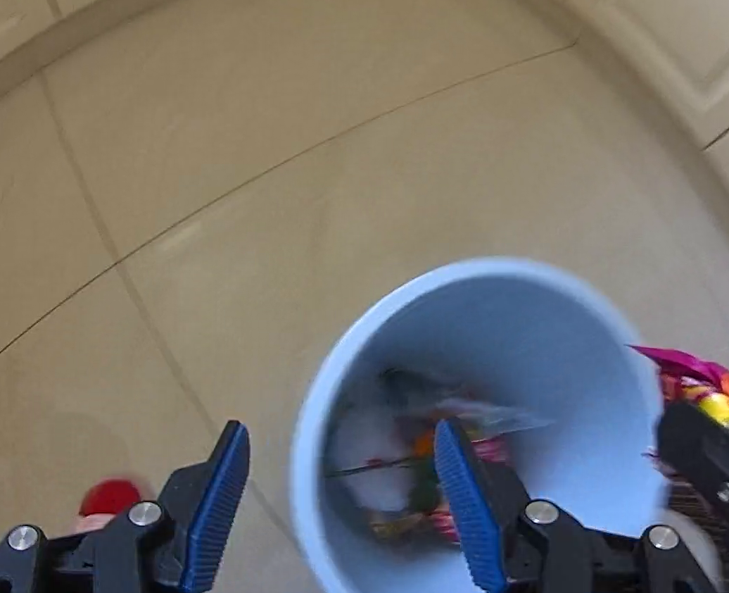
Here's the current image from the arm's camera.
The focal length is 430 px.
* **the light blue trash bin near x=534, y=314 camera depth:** 27.1 cm
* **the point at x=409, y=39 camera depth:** 65.2 cm
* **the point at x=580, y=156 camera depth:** 62.8 cm
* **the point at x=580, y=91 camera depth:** 68.4 cm
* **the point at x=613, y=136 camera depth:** 66.1 cm
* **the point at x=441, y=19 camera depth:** 68.4 cm
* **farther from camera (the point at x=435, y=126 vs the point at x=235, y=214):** The point at x=435, y=126
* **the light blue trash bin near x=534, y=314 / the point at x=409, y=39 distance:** 59.3 cm
